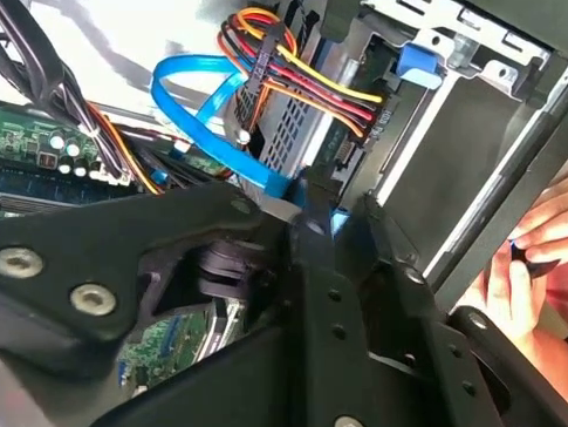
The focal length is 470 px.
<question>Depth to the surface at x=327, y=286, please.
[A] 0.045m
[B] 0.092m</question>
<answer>[B] 0.092m</answer>
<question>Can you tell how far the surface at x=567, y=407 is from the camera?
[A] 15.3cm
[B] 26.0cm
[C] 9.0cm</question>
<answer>[C] 9.0cm</answer>
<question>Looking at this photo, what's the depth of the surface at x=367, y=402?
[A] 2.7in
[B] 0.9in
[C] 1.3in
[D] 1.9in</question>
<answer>[A] 2.7in</answer>
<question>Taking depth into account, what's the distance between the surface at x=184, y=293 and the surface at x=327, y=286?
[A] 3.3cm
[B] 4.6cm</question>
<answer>[A] 3.3cm</answer>
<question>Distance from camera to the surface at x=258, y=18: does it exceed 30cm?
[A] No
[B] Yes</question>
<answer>[A] No</answer>
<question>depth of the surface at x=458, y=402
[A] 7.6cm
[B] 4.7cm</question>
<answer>[A] 7.6cm</answer>
